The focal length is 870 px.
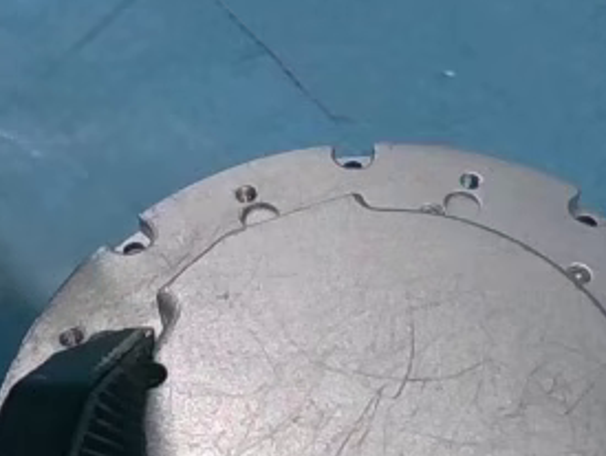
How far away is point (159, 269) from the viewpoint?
0.114 meters

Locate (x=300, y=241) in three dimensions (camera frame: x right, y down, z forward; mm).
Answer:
(0, 2, 109)

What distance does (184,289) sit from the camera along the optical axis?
0.106 meters

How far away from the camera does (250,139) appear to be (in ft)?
0.684

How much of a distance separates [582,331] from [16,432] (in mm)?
63

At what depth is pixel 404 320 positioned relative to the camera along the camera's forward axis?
0.101 metres

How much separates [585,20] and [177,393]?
0.174 metres

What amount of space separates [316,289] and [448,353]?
1.8cm

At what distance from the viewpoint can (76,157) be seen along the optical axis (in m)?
0.208

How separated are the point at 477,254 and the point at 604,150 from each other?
101 mm

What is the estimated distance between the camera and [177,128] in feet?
0.696

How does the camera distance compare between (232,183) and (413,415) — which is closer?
(413,415)

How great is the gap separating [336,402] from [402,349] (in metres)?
0.010

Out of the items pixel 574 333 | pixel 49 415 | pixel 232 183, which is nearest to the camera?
pixel 49 415

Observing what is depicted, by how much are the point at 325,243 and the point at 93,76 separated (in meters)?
0.139

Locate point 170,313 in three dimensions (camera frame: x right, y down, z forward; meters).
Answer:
(-0.016, 0.010, 0.104)

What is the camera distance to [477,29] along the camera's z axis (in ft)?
0.756

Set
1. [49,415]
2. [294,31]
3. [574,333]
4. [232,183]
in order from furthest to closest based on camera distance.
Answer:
[294,31]
[232,183]
[574,333]
[49,415]

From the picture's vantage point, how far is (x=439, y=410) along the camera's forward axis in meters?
0.093

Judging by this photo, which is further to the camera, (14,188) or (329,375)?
(14,188)

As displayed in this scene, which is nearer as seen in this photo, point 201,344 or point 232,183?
point 201,344

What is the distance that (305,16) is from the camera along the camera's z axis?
24.1 cm

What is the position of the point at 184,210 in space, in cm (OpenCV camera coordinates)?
(-1.7, -0.2, 12.1)
